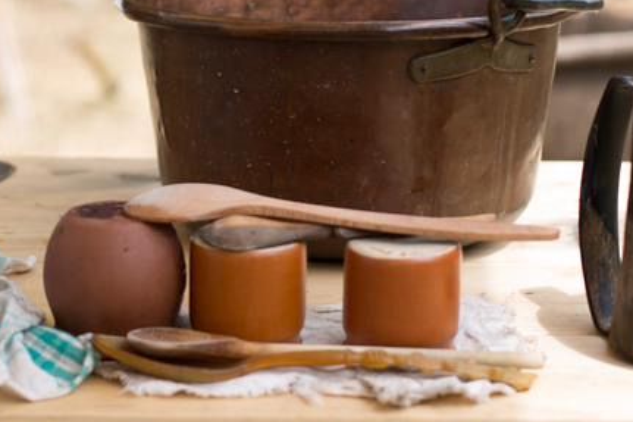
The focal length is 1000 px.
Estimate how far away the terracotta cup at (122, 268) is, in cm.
78.6
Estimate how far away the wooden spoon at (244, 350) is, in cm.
75.2
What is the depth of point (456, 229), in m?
0.776
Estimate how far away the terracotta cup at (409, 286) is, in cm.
76.1
